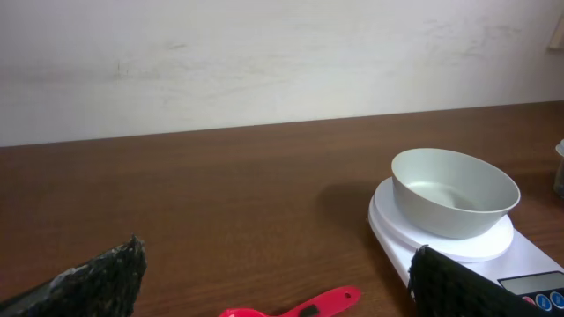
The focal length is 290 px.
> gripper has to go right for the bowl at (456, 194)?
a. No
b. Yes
b.
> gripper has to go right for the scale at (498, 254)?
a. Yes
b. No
a.
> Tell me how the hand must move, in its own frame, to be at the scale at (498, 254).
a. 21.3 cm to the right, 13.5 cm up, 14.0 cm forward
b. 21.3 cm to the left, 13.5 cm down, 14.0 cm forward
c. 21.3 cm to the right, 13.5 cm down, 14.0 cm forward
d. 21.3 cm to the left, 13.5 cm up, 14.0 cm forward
c.
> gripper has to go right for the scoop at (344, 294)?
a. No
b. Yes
b.
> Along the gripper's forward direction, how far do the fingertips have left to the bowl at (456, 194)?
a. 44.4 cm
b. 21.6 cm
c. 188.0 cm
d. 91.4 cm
b.
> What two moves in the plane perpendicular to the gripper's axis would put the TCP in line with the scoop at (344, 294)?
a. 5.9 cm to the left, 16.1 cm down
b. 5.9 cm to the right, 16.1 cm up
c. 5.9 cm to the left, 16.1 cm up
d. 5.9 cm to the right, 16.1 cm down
d.
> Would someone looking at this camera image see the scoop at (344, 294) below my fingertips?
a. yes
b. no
a.
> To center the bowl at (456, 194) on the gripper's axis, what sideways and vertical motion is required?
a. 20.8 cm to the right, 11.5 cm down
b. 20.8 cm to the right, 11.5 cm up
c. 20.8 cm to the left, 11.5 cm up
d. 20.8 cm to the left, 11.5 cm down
a.
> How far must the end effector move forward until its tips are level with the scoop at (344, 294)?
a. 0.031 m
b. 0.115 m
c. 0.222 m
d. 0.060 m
b.
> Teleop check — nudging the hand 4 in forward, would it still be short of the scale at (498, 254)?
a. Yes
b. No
a.
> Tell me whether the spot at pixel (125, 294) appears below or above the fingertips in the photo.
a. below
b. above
a.
